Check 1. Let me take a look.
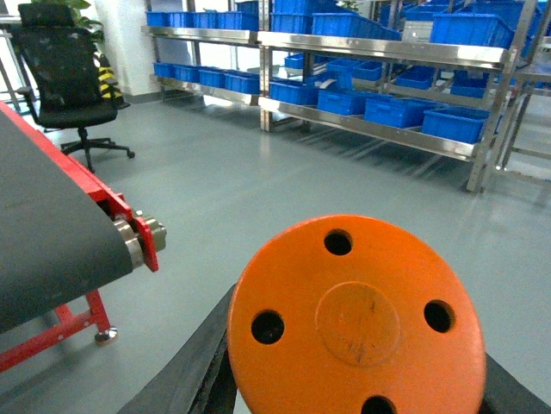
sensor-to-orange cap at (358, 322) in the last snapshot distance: 7 cm.
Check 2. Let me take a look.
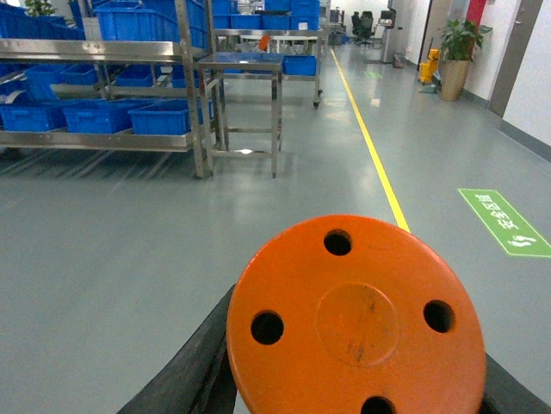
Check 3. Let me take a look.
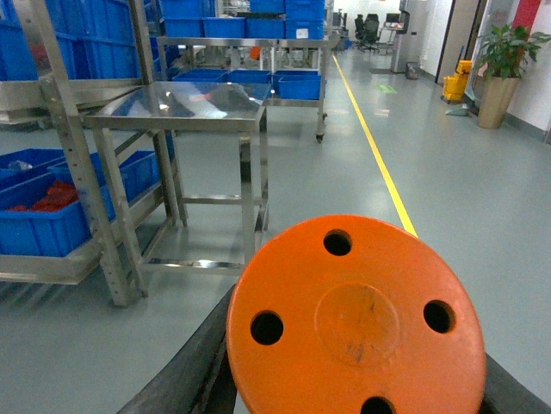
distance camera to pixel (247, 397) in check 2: 6 cm.
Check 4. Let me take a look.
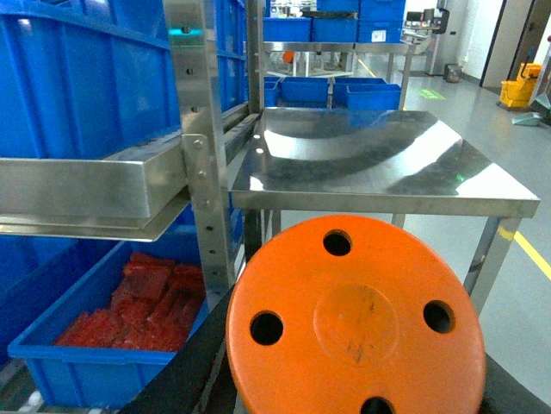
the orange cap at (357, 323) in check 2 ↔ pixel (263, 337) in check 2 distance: 2 cm.
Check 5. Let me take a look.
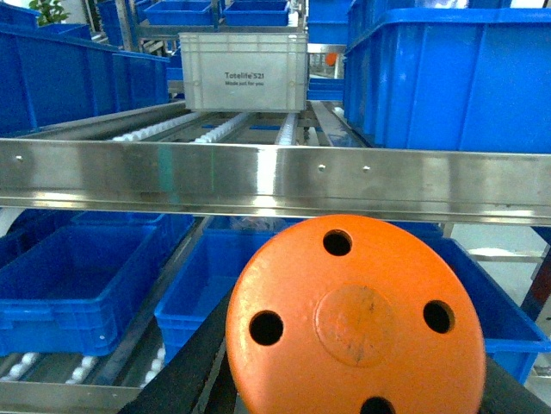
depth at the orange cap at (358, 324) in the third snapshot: 6 cm.
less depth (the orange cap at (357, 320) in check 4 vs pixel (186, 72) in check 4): The orange cap at (357, 320) in check 4.
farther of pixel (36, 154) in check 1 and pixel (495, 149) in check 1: Pixel (495, 149) in check 1.
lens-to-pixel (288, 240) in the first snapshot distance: 7 cm.
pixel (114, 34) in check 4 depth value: 45 cm.
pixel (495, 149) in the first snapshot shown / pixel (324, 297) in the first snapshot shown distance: 269 cm.
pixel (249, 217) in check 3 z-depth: 124 cm.
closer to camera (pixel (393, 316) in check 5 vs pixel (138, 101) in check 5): Pixel (393, 316) in check 5.
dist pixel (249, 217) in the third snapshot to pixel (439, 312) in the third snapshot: 118 cm.
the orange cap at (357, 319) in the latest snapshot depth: 7 cm.
